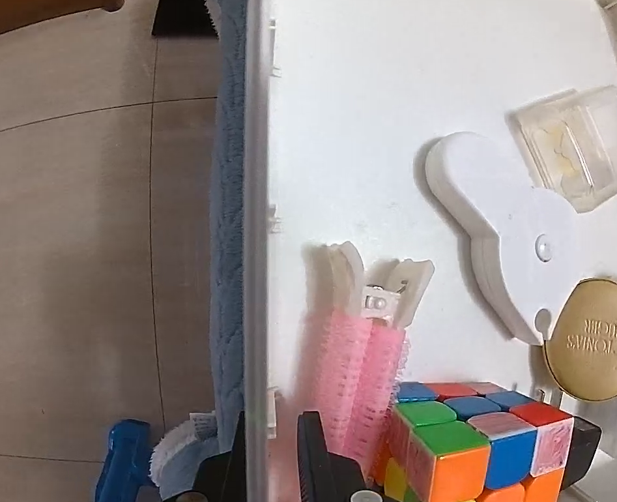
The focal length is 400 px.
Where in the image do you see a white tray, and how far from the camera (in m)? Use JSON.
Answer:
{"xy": [408, 49], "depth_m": 0.162}

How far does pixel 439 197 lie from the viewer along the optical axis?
0.543 ft

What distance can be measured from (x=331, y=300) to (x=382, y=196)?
4.7 centimetres

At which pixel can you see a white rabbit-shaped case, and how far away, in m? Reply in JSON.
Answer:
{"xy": [500, 238], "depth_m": 0.156}

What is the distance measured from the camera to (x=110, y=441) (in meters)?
0.779

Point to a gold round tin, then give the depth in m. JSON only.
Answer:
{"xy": [597, 338], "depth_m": 0.157}

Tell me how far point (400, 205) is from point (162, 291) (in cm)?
81.2

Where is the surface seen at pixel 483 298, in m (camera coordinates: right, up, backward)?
(0.081, -0.019, -0.171)

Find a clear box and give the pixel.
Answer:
(580, 146)

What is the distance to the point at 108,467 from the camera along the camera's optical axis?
71.2cm

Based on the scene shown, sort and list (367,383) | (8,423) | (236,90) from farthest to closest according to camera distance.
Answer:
1. (8,423)
2. (236,90)
3. (367,383)

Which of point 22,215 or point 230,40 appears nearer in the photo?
point 230,40

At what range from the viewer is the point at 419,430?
11.5 cm

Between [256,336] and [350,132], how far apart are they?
0.355 ft

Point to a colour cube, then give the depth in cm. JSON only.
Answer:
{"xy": [473, 460], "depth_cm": 9.8}

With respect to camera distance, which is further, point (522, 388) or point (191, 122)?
point (191, 122)

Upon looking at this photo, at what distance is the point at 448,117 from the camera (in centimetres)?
16.9

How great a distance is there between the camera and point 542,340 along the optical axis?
15.9 cm

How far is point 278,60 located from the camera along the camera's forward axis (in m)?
0.148

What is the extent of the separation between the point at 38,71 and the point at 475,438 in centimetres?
120.3

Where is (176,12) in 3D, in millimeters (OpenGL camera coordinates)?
(-326, 653, -891)

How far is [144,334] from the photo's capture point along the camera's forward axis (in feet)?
2.834
